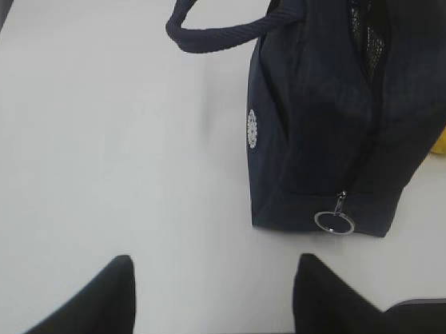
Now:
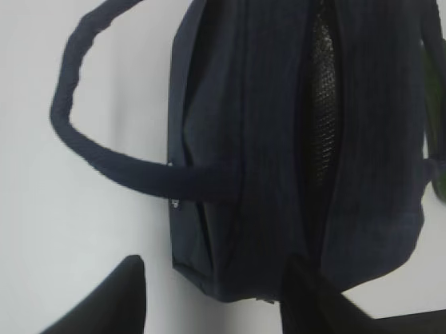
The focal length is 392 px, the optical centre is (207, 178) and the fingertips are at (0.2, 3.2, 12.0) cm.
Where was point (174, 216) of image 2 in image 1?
[252, 163]
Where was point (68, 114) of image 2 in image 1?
[180, 23]
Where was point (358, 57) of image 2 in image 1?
out of view
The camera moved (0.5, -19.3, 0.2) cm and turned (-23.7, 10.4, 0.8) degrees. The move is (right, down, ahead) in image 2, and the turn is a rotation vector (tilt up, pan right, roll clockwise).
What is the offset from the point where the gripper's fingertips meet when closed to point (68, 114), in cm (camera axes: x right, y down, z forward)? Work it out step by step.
Same point in image 1: (180, 23)
Lens distortion: small
Without the rotation = (180, 23) rotated by (23.7, -10.4, -0.8) degrees = (80, -229)
Disparity in y = -229 - 114 = -343 px
Pixels from centre = -229 - 178 = -407 px
Depth = (focal length * move down - pixels from centre * move ahead) / disparity = (392 * (-19.3) - (-407) * 0.2) / (-343) = (-7565.6 - (-81.4)) / (-343) = -7484.2 / (-343) = 21.8 cm
Right of the camera = (x - centre x) * depth / focal length = (68 - 207) * 21.8 / 392 = -7.7 cm
Down from the camera = (y - centre y) * depth / focal length = (114 - 178) * 21.8 / 392 = -3.6 cm
From the fingertips = (right, down, depth) - fingertips = (-7.7, -3.6, 21.8) - (0.2, 3.2, 12.0) = (-7.9, -6.8, 9.8) cm
If I closed now, would that point be between the fingertips? no
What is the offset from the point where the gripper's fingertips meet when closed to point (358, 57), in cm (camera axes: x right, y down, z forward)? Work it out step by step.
Same point in image 1: out of view, so can't triangulate
Depth ~ 18.7 cm
Right of the camera = (x - centre x) * depth / focal length = (358 - 207) * 18.7 / 392 = 7.2 cm
Down from the camera = (y - centre y) * depth / focal length = (57 - 178) * 18.7 / 392 = -5.8 cm
From the fingertips = (right, down, depth) - fingertips = (7.2, -5.8, 18.7) - (0.2, 3.2, 12.0) = (7.0, -9.0, 6.7) cm
If I closed now, would that point be between the fingertips? no
